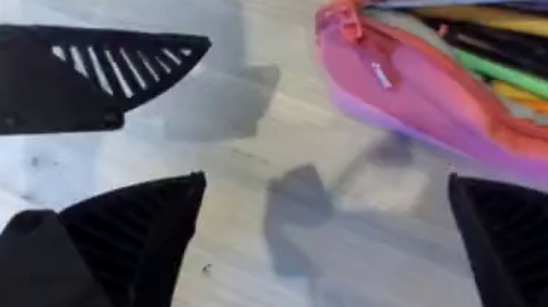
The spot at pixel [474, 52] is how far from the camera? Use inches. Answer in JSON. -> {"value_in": 11.2}
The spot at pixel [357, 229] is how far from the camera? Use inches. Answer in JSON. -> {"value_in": 13.7}
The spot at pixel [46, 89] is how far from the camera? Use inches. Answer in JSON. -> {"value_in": 8.5}
